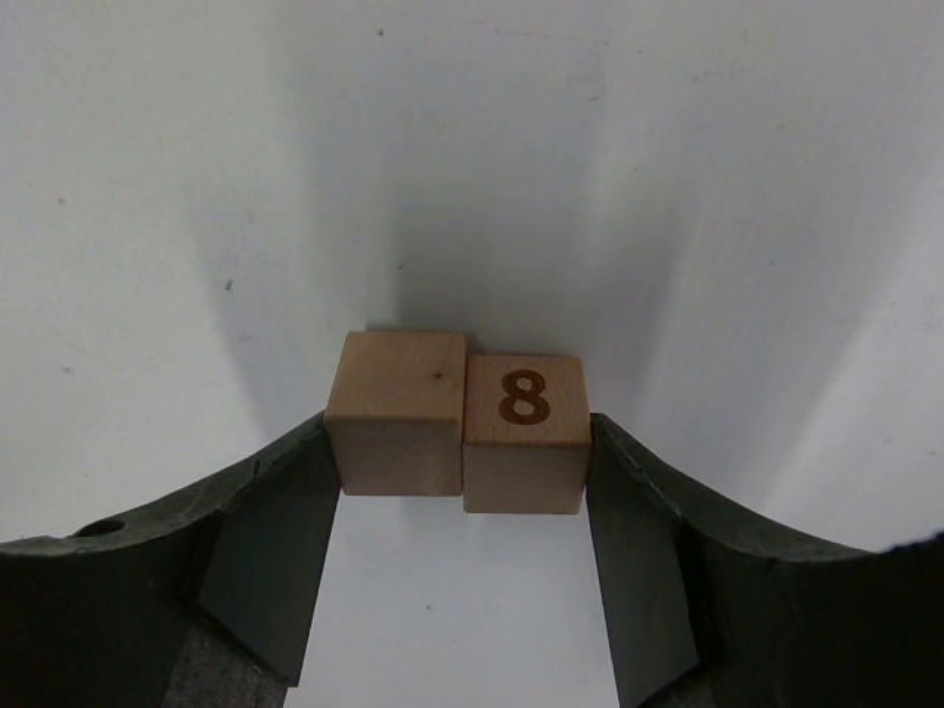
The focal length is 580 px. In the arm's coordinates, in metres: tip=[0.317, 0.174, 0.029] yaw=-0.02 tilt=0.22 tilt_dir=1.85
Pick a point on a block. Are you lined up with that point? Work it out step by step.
Block: at (394, 404)
Going straight down, the gripper lands at: (463, 422)
Error right in the picture ≈ -0.013 m
Error up in the picture ≈ 0.017 m
Picture right, in the arm's axes = (cos(yaw), sin(yaw)) = (cos(-0.02), sin(-0.02)) = (1.000, -0.020)
Picture up, in the arm's axes = (-sin(yaw), cos(yaw)) = (0.020, 1.000)
Move = error right × picture right + error up × picture up = -0.013 × (1.000, -0.020) + 0.017 × (0.020, 1.000) = (-0.013, 0.017) m
New position = tip + move = (0.317, 0.174) + (-0.013, 0.017) = (0.304, 0.191) m
Distance to move = √((-0.013)² + 0.017²) = 0.021 m
Lined up (within 0.02 m)? 0.021 ≥ 0.02, so no
